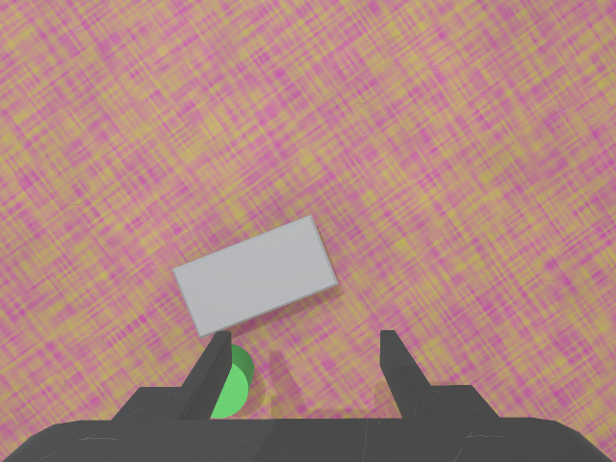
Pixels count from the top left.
Question: The block at (255, 276) is how far from the camera (millimeters)? A rough figure will do. Reply in plain English.
Answer: 201 mm.

Question: Estimate how far from the lens the point at (23, 430) is. [millimeters] A rough figure will do. Reply in plain English.
Answer: 223 mm from the camera.

Question: Say the depth of the point at (360, 89). [millimeters] A rough figure will do. Reply in plain English.
Answer: 219 mm or so.

Question: What depth does the camera see the cylinder at (235, 384) at (millimeters)? A rough figure will do. Reply in plain English.
Answer: Looks like 198 mm.

